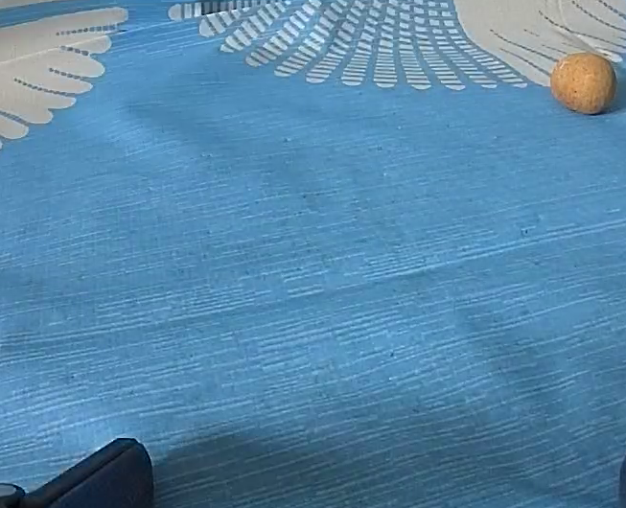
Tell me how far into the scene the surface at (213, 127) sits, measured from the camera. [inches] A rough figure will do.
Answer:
About 11 in from the camera.
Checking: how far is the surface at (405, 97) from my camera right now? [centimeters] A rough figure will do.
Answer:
Its depth is about 29 cm.
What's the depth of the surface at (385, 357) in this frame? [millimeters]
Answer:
176 mm.
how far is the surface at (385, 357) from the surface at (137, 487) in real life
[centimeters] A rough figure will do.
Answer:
Roughly 7 cm.
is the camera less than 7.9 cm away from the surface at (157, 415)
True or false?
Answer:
false
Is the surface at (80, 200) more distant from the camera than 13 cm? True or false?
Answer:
true
